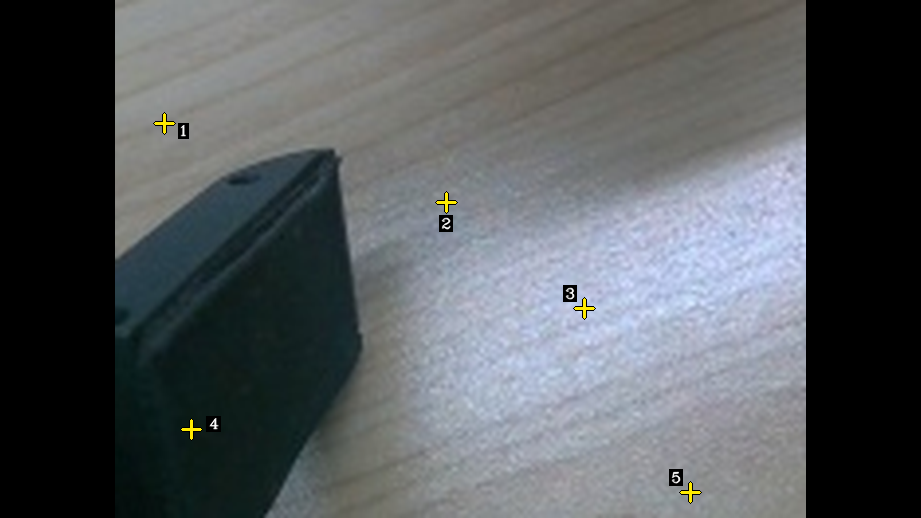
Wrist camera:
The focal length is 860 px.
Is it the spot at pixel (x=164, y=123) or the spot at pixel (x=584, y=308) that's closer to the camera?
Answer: spot at pixel (x=584, y=308)
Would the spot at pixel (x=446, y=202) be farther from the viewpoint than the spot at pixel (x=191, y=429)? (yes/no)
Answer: yes
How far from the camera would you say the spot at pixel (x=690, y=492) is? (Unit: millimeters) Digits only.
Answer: 90
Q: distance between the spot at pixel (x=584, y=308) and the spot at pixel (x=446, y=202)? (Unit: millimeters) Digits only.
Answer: 22
